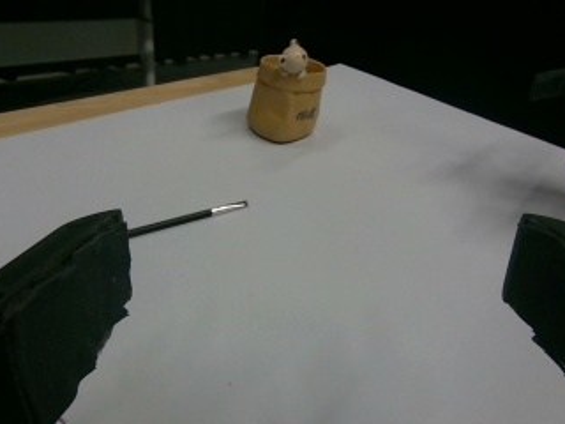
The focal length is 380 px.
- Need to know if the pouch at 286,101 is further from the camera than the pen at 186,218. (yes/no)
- Yes
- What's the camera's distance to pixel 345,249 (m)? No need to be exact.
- In this image, the depth of pixel 345,249 is roughly 0.30 m.
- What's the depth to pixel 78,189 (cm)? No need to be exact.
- The z-distance from the camera to pixel 78,189 is 31 cm.
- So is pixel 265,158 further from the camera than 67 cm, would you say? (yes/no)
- No
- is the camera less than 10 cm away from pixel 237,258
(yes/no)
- No
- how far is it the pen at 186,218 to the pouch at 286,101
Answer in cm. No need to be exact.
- Straight-line distance, the pen at 186,218 to the pouch at 286,101: 18 cm.
